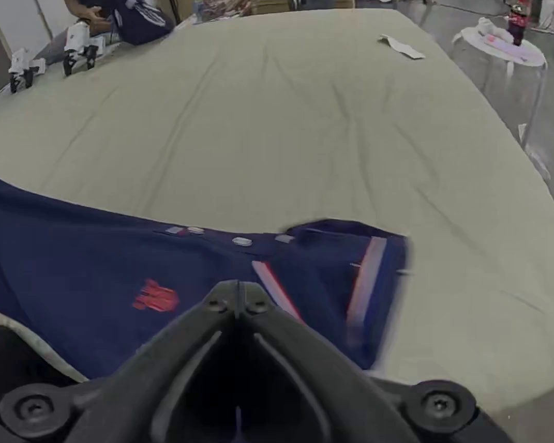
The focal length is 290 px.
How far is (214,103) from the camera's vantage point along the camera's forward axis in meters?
0.529

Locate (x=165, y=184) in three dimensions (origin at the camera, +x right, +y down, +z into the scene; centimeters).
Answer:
(-16.3, -5.1, 40.6)

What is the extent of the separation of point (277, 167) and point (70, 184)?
0.366 meters

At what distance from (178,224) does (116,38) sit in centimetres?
128.6

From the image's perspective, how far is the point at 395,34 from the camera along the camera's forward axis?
68.0 cm

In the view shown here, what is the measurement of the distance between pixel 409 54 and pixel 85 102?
0.866 m

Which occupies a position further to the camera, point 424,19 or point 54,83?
point 424,19

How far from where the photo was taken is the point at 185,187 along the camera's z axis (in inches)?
15.64

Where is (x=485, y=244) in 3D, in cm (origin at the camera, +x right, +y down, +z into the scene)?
(24.6, 3.8, 29.8)

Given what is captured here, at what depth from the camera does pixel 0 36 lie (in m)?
0.881

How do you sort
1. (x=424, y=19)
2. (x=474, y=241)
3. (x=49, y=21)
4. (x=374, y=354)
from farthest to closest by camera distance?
(x=424, y=19), (x=49, y=21), (x=474, y=241), (x=374, y=354)

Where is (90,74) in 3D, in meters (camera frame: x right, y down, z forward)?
(-0.648, -0.492, 0.788)

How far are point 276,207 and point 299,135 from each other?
0.144m

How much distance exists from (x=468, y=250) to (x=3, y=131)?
1.199m

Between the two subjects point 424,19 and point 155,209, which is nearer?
point 155,209

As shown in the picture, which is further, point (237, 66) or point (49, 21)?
point (49, 21)

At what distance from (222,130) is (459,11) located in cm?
331.2

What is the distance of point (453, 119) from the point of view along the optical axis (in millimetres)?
432

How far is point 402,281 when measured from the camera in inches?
11.39

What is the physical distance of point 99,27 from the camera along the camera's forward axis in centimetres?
103.4

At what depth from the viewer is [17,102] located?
796mm

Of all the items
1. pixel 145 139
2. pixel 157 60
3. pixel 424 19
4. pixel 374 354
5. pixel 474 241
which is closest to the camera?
pixel 374 354

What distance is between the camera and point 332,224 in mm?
333
